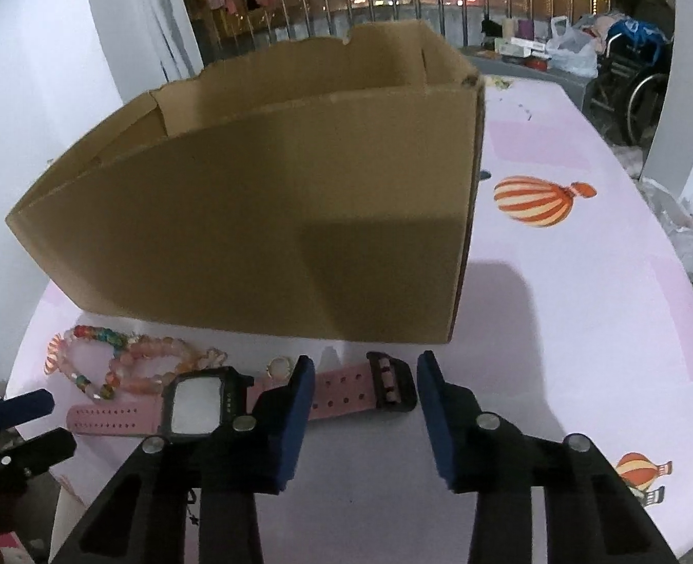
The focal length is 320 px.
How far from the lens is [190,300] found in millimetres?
141

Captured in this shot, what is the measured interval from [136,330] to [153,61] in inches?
54.70

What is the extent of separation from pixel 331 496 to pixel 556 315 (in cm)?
13.4

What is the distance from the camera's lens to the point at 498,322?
0.452ft

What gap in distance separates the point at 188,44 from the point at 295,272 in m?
1.466

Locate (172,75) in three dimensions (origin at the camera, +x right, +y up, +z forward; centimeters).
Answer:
(-76.8, 88.9, 99.7)

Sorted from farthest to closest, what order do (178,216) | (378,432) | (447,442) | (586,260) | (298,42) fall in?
(298,42), (586,260), (378,432), (178,216), (447,442)

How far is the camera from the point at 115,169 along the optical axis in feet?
0.248

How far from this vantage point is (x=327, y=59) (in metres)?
0.219

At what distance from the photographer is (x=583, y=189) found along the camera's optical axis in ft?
0.617

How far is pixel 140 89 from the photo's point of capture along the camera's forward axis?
0.902 m

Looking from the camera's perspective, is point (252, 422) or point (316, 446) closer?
point (252, 422)

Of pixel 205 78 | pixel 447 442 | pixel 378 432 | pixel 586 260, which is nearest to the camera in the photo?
pixel 447 442

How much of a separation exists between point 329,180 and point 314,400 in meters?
0.089

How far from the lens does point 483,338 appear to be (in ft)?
0.441

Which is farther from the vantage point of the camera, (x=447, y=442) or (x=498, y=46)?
(x=498, y=46)

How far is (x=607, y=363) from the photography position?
109 mm

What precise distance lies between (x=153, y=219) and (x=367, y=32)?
22.2 cm

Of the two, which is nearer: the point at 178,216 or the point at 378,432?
the point at 178,216

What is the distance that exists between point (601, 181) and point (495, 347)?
0.197m

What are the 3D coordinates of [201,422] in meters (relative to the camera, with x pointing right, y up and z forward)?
(-0.065, -0.061, 0.120)

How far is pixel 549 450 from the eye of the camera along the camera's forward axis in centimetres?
6.3

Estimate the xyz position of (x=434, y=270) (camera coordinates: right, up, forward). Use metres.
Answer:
(0.027, 0.004, 0.096)
